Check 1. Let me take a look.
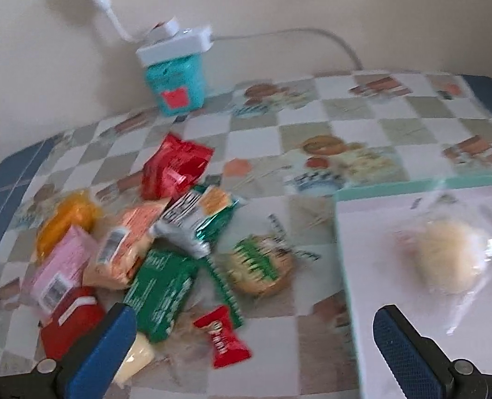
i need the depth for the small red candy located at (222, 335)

18.4cm

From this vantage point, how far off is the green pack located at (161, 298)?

20.2cm

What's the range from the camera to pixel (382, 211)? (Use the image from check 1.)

23.9cm

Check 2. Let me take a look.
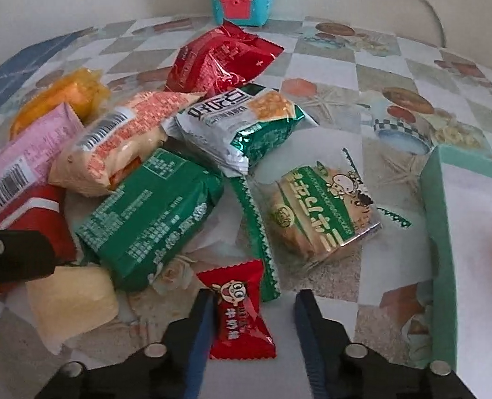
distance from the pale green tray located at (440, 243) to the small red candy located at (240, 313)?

10.2cm

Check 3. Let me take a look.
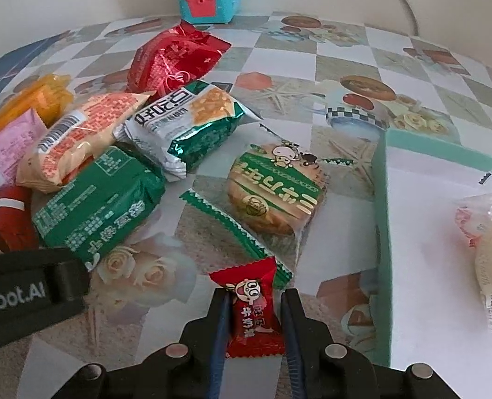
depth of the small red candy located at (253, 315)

10.6cm

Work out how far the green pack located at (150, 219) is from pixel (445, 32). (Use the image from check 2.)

47.1cm

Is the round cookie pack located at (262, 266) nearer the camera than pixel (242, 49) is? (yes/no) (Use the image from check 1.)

yes

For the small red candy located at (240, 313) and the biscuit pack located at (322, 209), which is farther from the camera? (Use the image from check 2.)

the biscuit pack

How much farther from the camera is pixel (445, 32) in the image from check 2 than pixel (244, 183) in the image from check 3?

16.2cm

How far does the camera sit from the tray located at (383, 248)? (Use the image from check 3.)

11.7cm

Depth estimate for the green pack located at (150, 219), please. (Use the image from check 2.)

12.6cm

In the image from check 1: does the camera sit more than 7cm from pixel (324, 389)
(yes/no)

yes

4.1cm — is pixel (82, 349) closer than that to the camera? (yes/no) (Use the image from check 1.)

no

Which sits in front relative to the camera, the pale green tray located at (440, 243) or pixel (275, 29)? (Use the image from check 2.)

the pale green tray located at (440, 243)

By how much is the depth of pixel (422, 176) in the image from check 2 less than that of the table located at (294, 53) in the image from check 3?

10.8cm

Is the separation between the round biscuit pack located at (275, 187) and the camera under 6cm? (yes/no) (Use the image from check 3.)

no

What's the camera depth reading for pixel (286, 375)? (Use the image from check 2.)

10.4cm

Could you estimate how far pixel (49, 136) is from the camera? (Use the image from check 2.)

15.7cm

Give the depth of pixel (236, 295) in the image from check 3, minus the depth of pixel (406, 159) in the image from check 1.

-17.3cm

